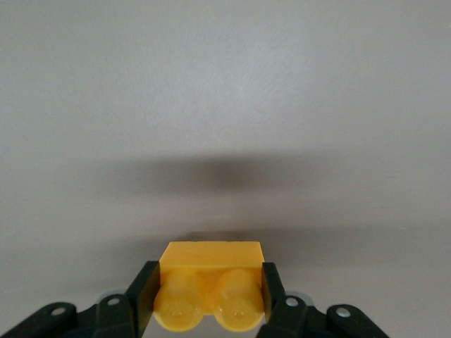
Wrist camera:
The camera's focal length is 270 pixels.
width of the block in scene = 5.1 cm
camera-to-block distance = 15.1 cm
